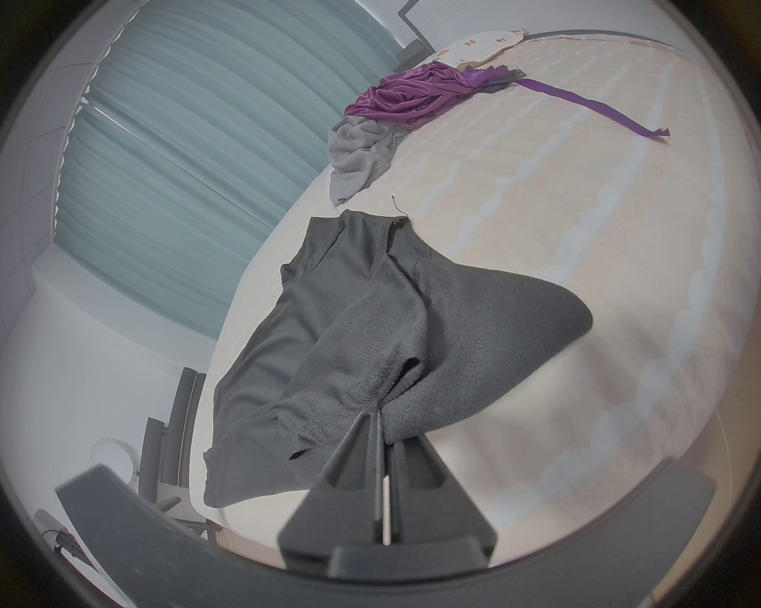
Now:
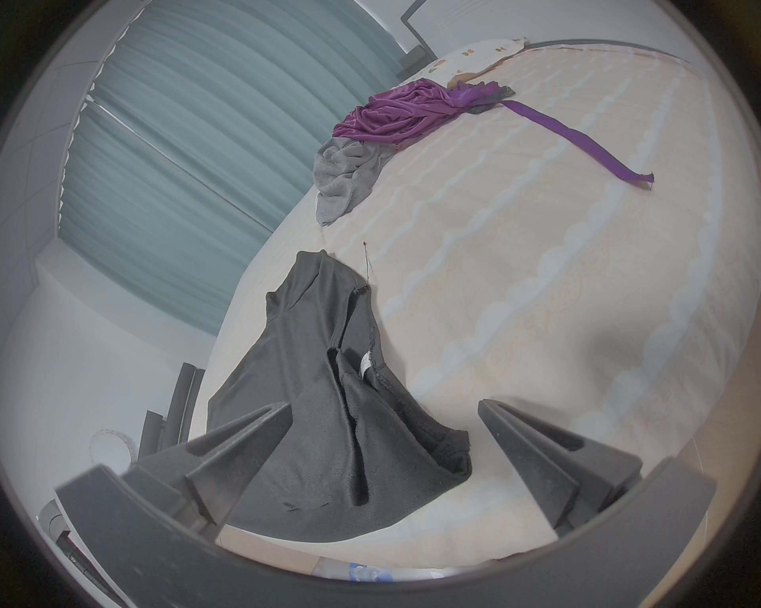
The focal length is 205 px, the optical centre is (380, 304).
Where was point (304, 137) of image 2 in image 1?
[304, 133]
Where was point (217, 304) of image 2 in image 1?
[217, 306]
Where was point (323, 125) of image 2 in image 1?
[323, 121]
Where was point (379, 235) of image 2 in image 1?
[414, 196]
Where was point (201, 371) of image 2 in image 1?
[202, 375]
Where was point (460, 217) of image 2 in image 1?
[506, 167]
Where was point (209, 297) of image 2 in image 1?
[209, 300]
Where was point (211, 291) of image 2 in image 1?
[211, 293]
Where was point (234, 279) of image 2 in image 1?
[234, 280]
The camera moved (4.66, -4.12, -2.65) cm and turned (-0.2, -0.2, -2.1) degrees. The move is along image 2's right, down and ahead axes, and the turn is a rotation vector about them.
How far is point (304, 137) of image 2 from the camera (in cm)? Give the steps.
Match in image 1: (304, 133)
Lens distortion: too large to triangulate
Estimated depth ≈ 112.5 cm
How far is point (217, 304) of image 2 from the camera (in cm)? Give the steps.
Match in image 1: (217, 306)
Lens distortion: too large to triangulate
Estimated depth ≈ 183.6 cm
